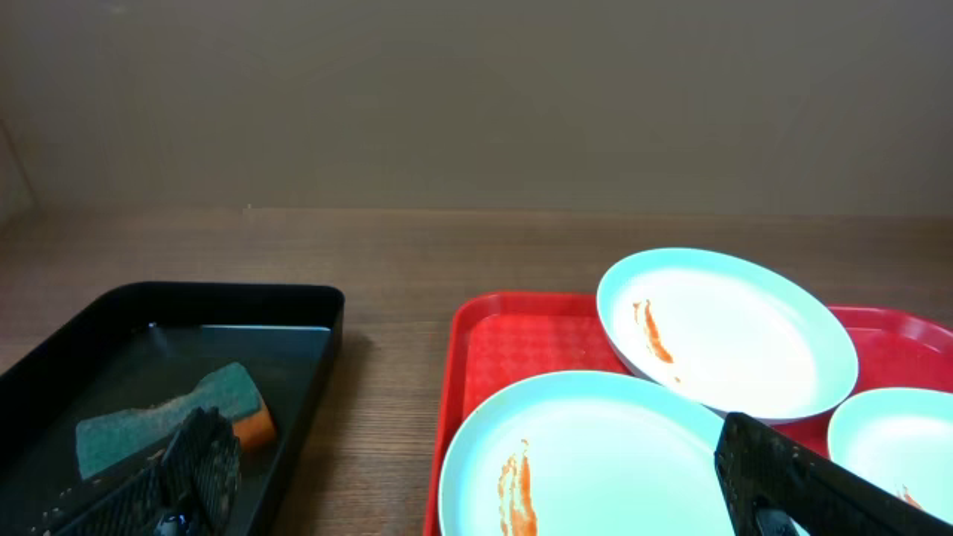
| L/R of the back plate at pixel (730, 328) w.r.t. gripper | right |
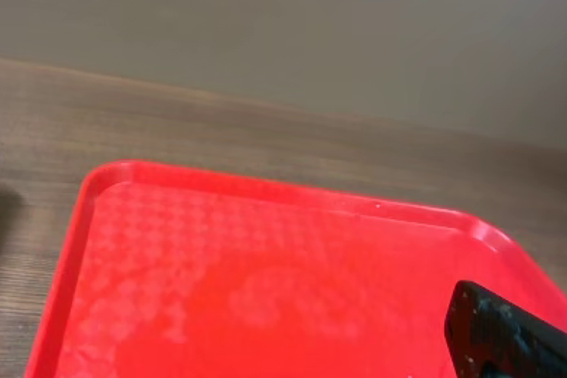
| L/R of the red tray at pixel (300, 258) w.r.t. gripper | right |
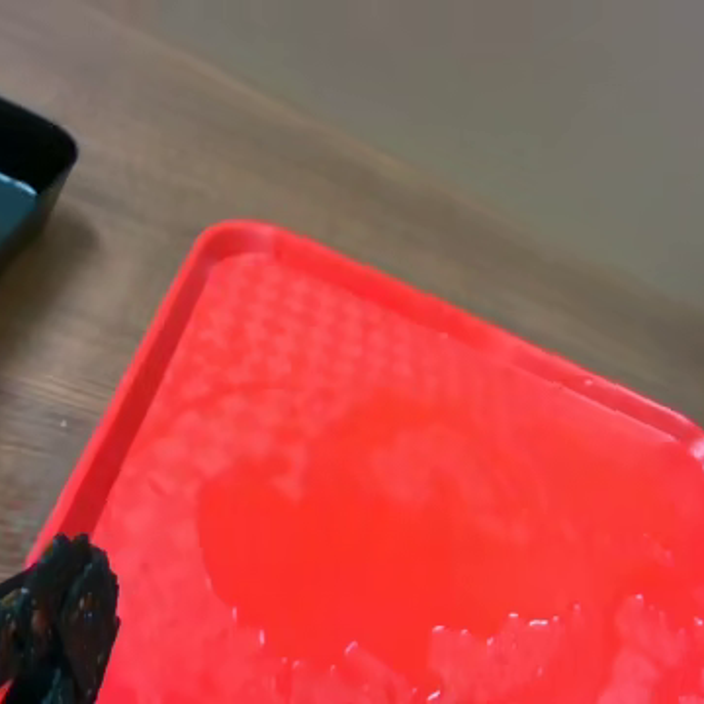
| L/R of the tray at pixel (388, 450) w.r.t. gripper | left |
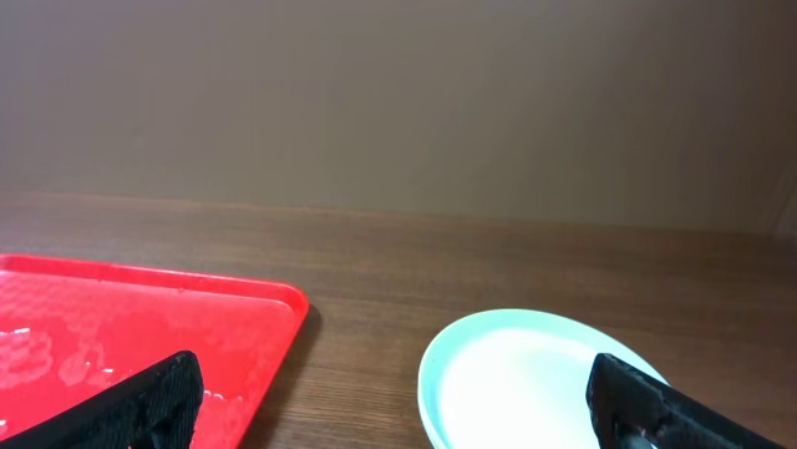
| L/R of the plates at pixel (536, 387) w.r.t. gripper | right |
